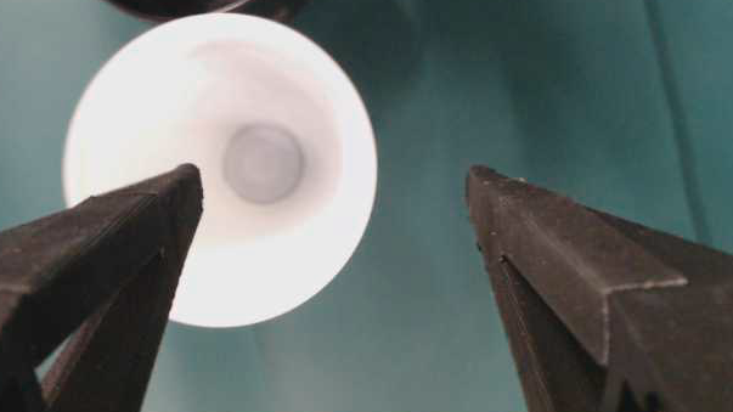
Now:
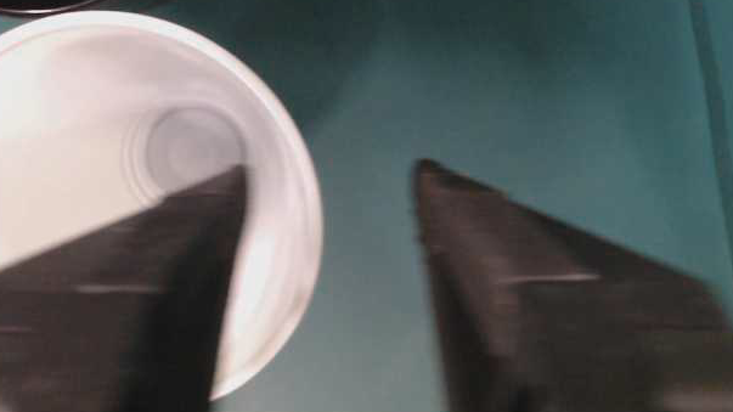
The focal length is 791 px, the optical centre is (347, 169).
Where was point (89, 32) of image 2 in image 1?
[212, 35]
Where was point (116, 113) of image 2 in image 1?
[208, 122]
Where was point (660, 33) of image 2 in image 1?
[636, 83]
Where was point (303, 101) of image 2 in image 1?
hidden
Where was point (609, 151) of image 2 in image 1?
[597, 175]
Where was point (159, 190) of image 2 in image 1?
[233, 192]
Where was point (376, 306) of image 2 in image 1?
[404, 299]
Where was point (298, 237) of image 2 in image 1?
[353, 195]
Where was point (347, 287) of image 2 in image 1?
[380, 281]
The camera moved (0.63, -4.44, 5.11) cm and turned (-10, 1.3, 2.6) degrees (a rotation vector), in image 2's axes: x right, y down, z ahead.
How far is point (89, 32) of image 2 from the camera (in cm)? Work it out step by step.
In image 1: (212, 35)
Lens distortion: small
With the camera's turn undone = (212, 35) rotated by (10, -1.3, -2.6) degrees = (177, -107)
Shift in y = -107 - 32 = -139 px
Pixels from centre = -107 - 169 = -276 px
Depth = (focal length * move down - pixels from centre * move ahead) / shift = (791 * (-4.44) - (-276) * 5.11) / (-139) = (-3512.04 - (-1410.36)) / (-139) = -2101.68 / (-139) = 15.1 cm
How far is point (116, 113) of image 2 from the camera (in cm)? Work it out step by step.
In image 1: (208, 122)
Lens distortion: small
With the camera's turn undone = (208, 122) rotated by (10, -1.3, -2.6) degrees = (180, -13)
Shift in y = -13 - 113 = -126 px
Pixels from centre = -13 - 169 = -182 px
Depth = (focal length * move down - pixels from centre * move ahead) / shift = (791 * (-4.44) - (-182) * 5.11) / (-126) = (-3512.04 - (-930.02)) / (-126) = -2582.02 / (-126) = 20.5 cm
